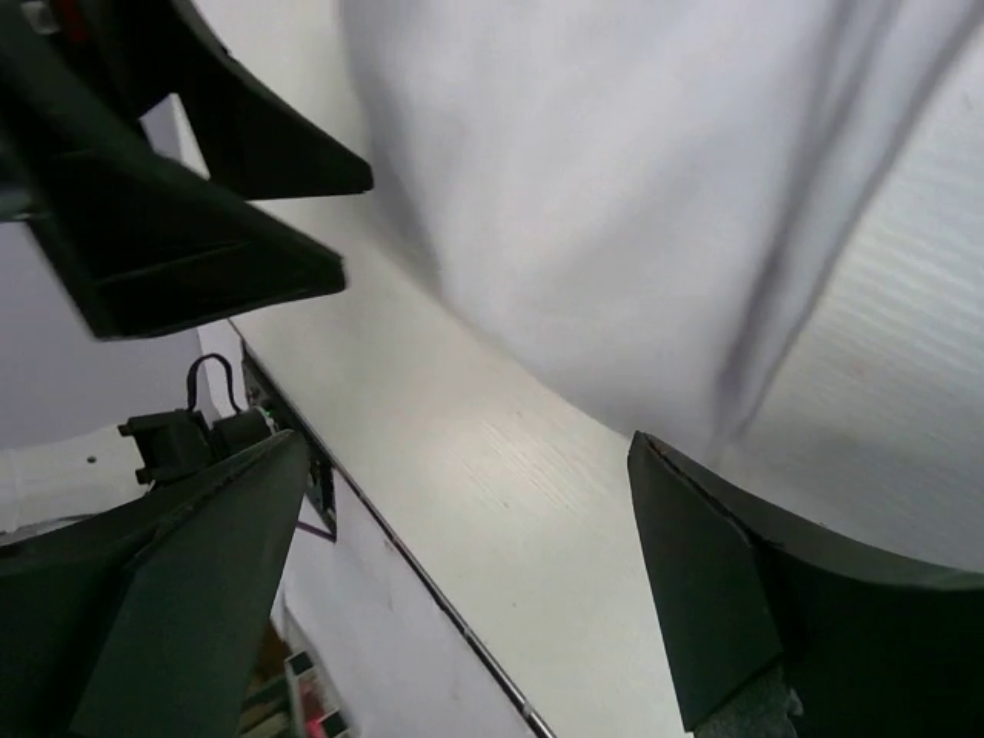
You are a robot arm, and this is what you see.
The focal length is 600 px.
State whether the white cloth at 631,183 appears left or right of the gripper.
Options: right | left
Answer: right
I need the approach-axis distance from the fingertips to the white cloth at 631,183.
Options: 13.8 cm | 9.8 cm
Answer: 9.8 cm
